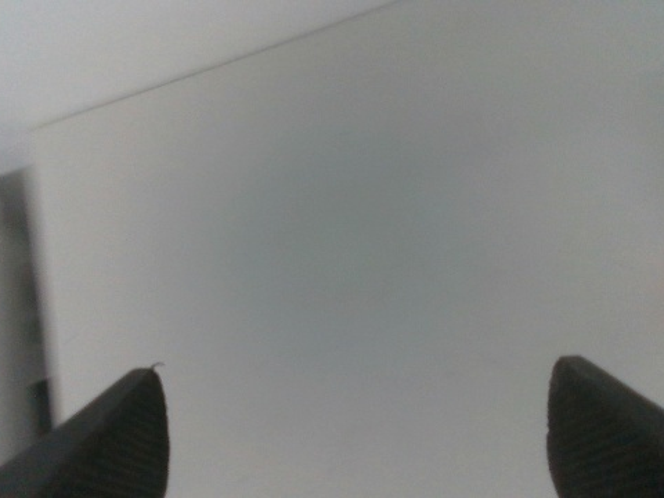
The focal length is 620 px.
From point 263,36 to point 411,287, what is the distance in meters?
0.277

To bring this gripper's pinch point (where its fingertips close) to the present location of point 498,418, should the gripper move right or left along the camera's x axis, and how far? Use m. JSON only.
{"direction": "right", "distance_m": 0.112}

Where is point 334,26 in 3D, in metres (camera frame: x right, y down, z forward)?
(0.002, -0.214, 0.605)

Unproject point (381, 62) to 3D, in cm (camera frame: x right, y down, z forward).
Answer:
(4.5, -17.2, 57.9)

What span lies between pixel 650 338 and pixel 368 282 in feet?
0.682

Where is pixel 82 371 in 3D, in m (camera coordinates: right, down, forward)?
(-0.210, 0.103, 0.532)

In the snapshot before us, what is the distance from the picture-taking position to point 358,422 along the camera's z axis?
1.519 ft

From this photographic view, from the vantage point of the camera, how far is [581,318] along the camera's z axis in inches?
17.88

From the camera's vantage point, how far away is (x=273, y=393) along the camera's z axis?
1.595ft

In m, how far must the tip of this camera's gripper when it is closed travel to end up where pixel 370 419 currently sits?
0.358

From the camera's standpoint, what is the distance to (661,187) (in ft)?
1.566

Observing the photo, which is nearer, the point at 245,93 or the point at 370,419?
the point at 370,419

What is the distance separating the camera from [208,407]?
19.47 inches

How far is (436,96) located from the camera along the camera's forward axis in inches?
21.78

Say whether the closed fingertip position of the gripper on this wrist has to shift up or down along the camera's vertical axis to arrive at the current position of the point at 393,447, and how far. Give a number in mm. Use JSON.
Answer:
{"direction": "down", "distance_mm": 114}

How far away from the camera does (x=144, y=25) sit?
54.8 centimetres

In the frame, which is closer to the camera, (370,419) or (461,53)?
(370,419)

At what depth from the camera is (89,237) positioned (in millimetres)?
582

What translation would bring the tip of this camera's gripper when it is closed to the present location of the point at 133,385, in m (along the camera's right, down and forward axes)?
(-0.039, -0.006, -0.012)

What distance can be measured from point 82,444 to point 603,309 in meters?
0.433

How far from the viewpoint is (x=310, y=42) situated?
0.606 metres

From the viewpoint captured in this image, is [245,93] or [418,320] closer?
[418,320]

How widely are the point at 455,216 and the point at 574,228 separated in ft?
0.299

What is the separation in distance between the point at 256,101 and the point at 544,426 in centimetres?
37.9

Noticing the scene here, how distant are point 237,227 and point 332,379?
0.162 meters
